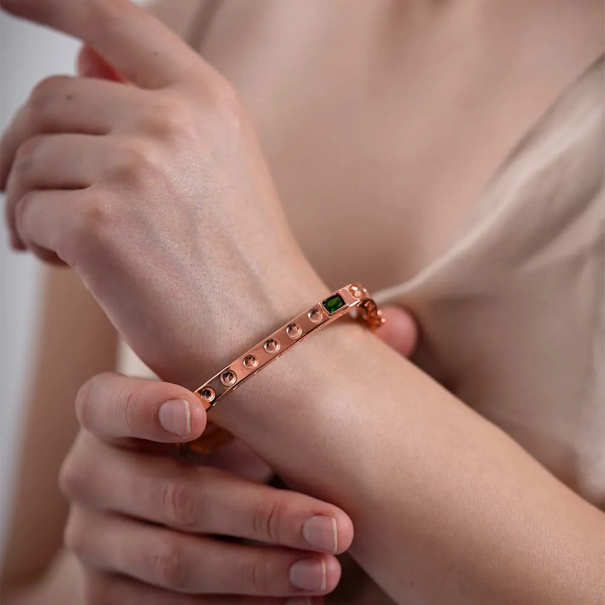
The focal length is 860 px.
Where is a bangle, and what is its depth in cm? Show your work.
Position in the image: (276, 349)
Edges: (180, 449), (363, 287)
Apparent size = sqrt((363 - 180)^2 + (449 - 287)^2) = 244 px
Physical size ≈ 6.6 cm
Distance = focal length * physical size / apparent size = 860 * 6.6 / 244 = 23.3 cm
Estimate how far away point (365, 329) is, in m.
0.250
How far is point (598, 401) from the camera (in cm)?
24.3
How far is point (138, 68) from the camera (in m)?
0.247
